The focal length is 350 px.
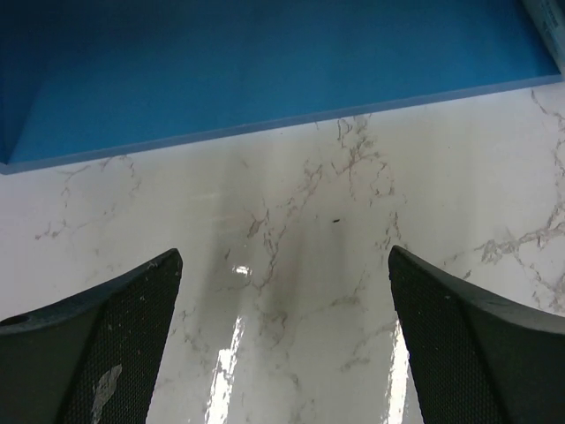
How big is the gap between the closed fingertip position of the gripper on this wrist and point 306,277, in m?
0.053

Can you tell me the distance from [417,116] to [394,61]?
36 millimetres

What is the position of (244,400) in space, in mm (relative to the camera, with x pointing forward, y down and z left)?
(186, 102, 23)

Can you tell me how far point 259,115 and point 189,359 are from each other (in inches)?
5.71

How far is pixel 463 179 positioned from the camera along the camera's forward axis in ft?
0.674

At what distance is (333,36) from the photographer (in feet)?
0.697

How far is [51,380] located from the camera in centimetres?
6.9

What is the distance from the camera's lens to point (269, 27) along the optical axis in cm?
21.4

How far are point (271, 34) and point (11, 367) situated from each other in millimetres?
211

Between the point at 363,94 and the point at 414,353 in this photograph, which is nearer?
the point at 414,353

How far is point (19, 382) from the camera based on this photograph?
0.061m

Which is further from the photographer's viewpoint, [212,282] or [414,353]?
[212,282]

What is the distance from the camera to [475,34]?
209mm

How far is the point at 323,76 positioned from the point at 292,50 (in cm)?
2.5

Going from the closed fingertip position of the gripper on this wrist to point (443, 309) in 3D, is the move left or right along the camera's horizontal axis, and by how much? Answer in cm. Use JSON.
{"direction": "right", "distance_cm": 4.6}

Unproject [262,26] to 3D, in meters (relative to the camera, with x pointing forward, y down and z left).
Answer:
(0.215, -0.117, 0.016)

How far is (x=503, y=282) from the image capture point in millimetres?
194

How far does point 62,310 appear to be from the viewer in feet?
0.276

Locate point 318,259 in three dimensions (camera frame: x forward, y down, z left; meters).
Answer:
(0.199, 0.027, -0.018)

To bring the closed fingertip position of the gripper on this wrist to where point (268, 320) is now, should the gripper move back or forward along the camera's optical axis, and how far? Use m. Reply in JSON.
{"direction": "forward", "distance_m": 0.044}

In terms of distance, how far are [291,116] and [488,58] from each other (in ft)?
0.407

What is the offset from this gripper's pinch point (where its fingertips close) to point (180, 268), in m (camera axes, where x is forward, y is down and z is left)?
(0.002, 0.006, 0.045)

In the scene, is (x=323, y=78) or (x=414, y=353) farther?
(x=323, y=78)

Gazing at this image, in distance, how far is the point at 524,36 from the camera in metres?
0.206
